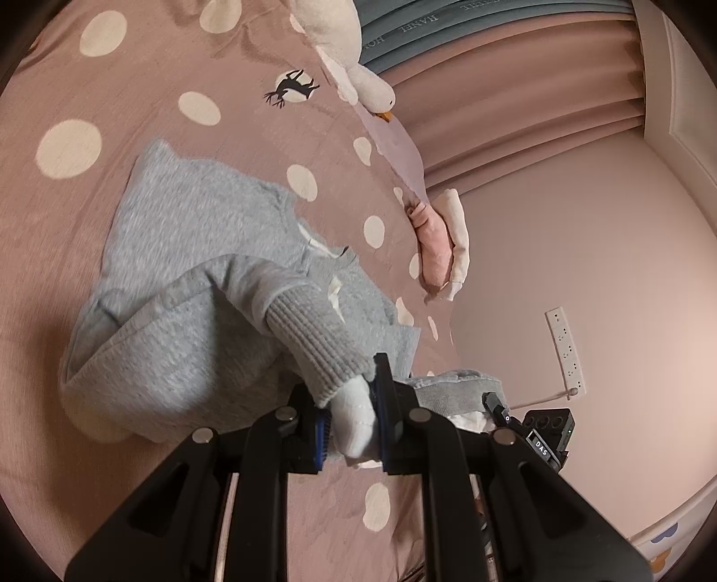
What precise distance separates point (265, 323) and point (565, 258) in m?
1.350

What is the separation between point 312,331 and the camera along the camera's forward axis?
93 millimetres

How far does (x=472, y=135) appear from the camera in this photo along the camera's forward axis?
1.119 m

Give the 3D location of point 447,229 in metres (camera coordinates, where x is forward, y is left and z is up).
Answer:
(0.634, -0.217, 0.160)

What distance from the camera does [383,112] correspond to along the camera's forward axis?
0.764m

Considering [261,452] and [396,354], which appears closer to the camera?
[261,452]

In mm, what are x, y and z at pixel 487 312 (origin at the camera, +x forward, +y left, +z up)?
(1158, -590, -78)

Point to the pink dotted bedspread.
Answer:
(90,81)

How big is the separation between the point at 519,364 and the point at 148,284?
1185 mm

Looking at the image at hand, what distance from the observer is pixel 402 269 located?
1.965ft

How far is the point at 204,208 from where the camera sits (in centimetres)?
19.9

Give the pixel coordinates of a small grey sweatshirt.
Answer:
[188, 278]

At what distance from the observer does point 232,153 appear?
0.268m

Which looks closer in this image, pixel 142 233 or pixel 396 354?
pixel 142 233

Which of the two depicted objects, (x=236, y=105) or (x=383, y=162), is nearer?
(x=236, y=105)

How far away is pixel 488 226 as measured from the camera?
4.330ft

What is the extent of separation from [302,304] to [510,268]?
4.301 feet

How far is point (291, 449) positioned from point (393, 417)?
3.2 cm

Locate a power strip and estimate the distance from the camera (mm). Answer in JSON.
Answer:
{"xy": [567, 349], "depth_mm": 849}

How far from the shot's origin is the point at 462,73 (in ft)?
2.726
